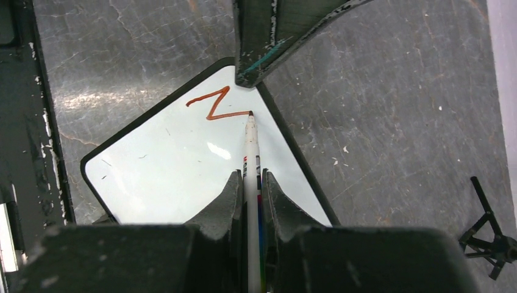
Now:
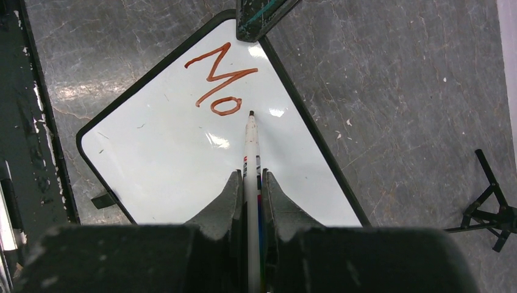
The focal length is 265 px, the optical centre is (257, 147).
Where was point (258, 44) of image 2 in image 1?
[255, 89]
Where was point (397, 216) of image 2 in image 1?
hidden
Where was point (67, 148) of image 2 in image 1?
[71, 172]
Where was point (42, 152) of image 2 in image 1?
[47, 176]
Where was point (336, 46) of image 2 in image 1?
[334, 76]
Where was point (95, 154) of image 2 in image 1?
[98, 179]
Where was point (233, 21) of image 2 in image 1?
[233, 68]
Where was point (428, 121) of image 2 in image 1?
[423, 149]
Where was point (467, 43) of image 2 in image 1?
[462, 73]
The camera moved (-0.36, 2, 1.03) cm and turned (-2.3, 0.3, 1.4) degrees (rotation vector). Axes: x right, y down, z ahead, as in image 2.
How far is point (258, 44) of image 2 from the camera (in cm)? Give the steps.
Match in image 1: (255, 89)
Lens distortion: small
With the camera's turn undone = (255, 89) rotated by (2.3, -0.3, -1.4) degrees = (252, 78)
Shift in y = 78 − 44 = 34 px
Pixels from centre = 78 − 147 = -69 px
Depth = (focal length × move down − pixels from centre × move ahead) / shift = (265 × 2 − (-69) × 1.03) / 34 = (530 − (-71.07)) / 34 = 601.07 / 34 = 17.7 cm
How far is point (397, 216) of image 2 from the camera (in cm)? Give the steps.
Match in image 1: hidden, so can't triangulate
Estimated depth ≈ 40.6 cm
